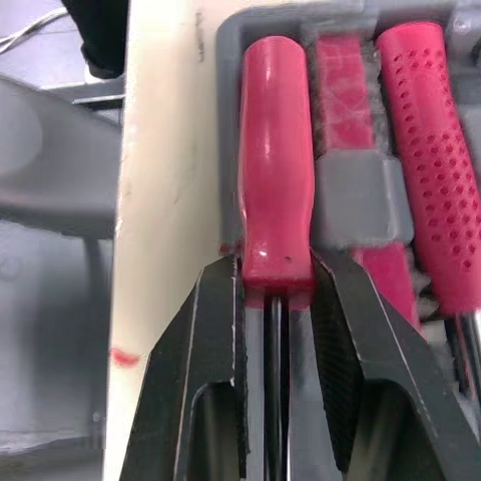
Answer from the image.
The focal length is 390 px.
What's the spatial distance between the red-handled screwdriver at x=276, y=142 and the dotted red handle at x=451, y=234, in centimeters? 5.9 centimeters
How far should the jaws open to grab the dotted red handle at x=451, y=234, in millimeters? 19 millimeters
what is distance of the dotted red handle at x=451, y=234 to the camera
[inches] 4.5 inches
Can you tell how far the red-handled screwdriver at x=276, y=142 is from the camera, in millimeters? 106 millimeters
